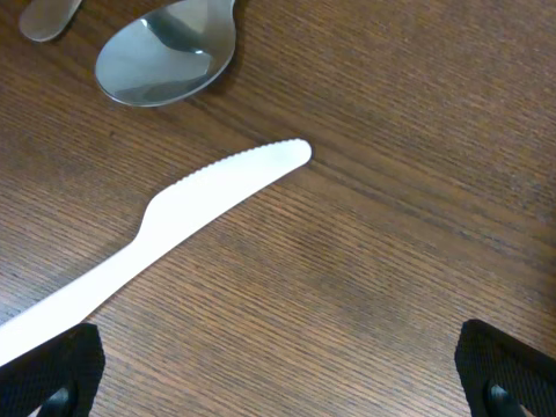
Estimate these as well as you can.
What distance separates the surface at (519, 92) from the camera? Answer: The surface at (519, 92) has a depth from the camera of 0.163 m.
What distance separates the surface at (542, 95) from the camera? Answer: The surface at (542, 95) has a depth from the camera of 0.162 m.
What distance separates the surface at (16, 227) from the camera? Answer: The surface at (16, 227) has a depth from the camera of 0.164 m.
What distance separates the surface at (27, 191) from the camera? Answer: The surface at (27, 191) has a depth from the camera of 0.165 m.
